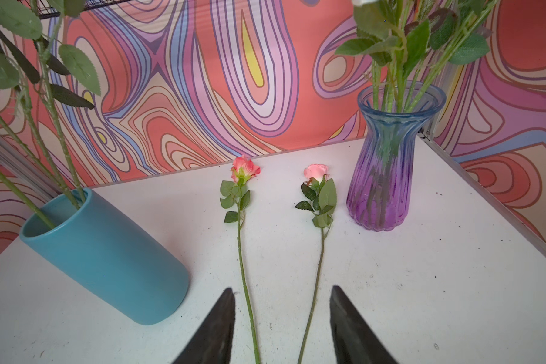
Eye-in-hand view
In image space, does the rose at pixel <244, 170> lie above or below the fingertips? above
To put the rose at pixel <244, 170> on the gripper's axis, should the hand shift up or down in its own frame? down
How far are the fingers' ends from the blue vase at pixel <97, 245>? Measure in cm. 24.4
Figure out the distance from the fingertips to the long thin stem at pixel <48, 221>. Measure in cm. 29.8
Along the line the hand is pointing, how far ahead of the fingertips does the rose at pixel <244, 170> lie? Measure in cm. 41.3
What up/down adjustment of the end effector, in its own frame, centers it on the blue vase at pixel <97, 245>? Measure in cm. down 7.6
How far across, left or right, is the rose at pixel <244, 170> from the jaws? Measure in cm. left 8.0
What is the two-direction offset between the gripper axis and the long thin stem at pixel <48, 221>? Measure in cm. left 26.2 / down 5.6
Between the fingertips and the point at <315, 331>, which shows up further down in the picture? the point at <315, 331>
